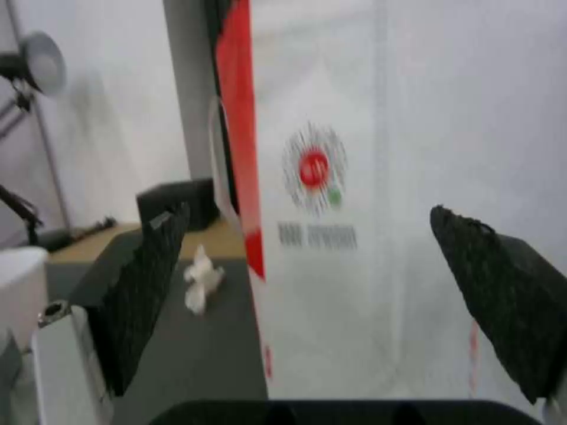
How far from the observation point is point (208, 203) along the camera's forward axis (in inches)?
33.34

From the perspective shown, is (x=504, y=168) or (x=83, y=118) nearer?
(x=504, y=168)

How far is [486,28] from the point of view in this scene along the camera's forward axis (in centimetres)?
14.1

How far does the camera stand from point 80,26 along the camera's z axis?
908 millimetres

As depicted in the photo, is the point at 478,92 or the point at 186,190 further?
the point at 186,190

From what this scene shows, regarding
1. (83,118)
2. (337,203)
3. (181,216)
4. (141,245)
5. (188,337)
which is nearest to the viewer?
(141,245)

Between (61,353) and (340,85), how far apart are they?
16.3 cm

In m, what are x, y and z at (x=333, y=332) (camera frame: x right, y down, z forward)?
(0.035, 0.064, 0.205)

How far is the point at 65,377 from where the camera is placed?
6.0 centimetres

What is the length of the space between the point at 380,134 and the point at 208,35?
3.433 ft

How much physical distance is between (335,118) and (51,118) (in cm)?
120.9

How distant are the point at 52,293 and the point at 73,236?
366 mm

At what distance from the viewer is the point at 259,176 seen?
214 mm

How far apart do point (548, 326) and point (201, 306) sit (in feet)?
1.498

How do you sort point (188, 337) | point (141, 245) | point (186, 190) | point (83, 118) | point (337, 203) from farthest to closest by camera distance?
point (83, 118) → point (186, 190) → point (188, 337) → point (337, 203) → point (141, 245)

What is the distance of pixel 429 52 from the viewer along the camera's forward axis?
0.498ft

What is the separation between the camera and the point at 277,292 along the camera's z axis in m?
0.223

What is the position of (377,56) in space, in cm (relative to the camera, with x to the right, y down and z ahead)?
(5.3, -6.7, 16.4)

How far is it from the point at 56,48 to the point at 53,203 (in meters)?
0.450

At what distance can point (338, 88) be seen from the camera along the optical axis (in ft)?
0.580

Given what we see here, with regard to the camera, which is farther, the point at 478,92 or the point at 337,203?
the point at 337,203

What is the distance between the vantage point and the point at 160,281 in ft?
0.326

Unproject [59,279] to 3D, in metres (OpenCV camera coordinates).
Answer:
(-0.530, 0.117, 0.671)
